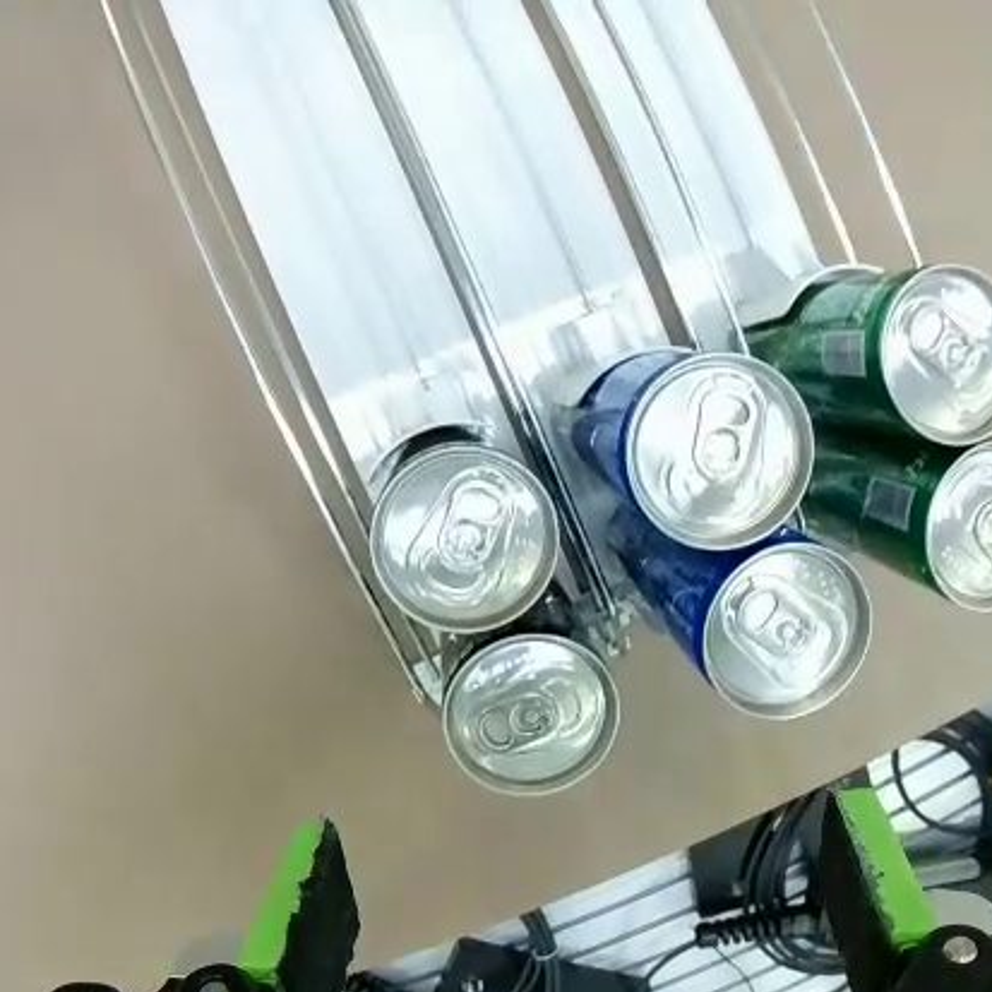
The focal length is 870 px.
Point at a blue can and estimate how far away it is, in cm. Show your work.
Location: (772, 613)
Edges: (725, 698), (744, 548)
Size in the image = √((744 - 725)² + (698 - 548)²) = 151 px
Physical size ≈ 4.2 cm
Depth = focal length × physical size / size in the image = 870 × 4.2 / 151 = 24.2 cm
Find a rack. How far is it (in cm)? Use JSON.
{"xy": [457, 205], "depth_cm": 32.3}
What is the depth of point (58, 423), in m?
0.332
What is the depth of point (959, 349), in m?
0.216
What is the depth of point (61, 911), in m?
0.392
